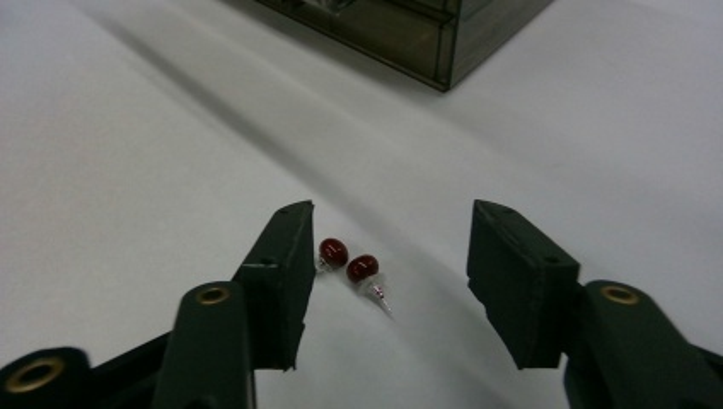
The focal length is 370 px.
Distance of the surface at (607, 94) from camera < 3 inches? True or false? false
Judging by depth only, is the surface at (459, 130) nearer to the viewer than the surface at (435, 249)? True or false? false
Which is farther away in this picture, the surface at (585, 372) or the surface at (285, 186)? the surface at (285, 186)
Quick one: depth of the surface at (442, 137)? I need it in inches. 6.5 inches
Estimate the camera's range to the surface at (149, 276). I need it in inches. 5.4 inches
